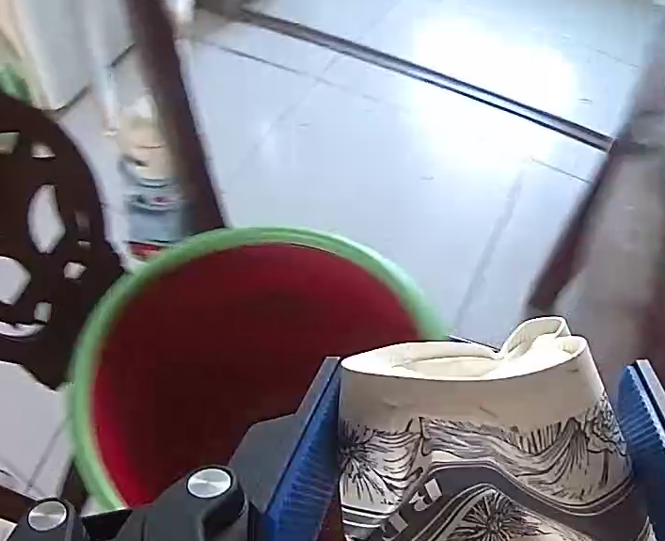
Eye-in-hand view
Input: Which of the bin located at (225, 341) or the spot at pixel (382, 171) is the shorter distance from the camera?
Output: bin located at (225, 341)
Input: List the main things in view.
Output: A red container with a green rim, a cream item with black floral print between blue gripper jaws, a dark piece with cut-out shapes, a blurry bottle-like object and a pale tiled floor are in view.
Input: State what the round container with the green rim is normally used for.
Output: Holding trash or other items
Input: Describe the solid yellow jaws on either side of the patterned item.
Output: The jaws beside the patterned item are blue and black, not yellow.
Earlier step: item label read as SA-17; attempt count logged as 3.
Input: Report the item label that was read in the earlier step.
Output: The item label read earlier was SA-17.
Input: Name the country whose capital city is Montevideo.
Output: Montevideo is the capital of Uruguay.
